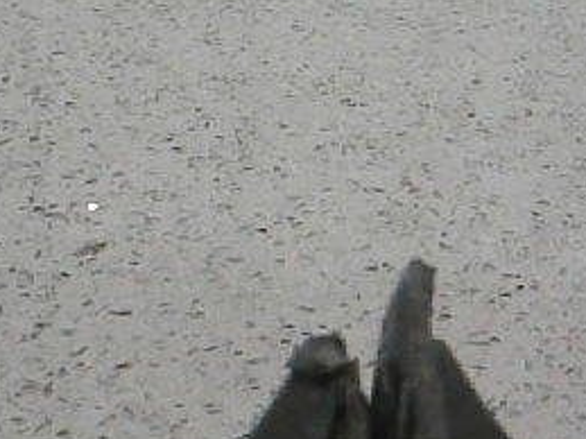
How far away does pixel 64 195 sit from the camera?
0.809 ft

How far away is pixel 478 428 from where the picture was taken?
0.10 m

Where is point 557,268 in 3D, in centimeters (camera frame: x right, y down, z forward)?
(5.7, 1.1, 23.8)

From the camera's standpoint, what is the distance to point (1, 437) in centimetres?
18.9

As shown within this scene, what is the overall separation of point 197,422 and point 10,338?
4.0 cm

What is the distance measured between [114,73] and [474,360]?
134 millimetres

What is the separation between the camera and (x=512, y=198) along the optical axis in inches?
10.25

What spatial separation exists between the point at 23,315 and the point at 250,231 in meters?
0.05

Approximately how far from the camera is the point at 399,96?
11.71 inches

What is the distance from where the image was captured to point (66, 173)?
0.25 m

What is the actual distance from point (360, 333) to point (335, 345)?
103 millimetres

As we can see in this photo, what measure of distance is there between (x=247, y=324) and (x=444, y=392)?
0.12 metres

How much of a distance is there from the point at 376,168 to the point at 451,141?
2.6 centimetres

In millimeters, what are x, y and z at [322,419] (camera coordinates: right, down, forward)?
(3, 18, 99)

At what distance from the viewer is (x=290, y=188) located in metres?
0.26

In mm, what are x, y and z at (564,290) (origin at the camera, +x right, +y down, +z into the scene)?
(57, 15, 231)

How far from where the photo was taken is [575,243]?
24.6 centimetres

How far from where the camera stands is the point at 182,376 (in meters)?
0.20
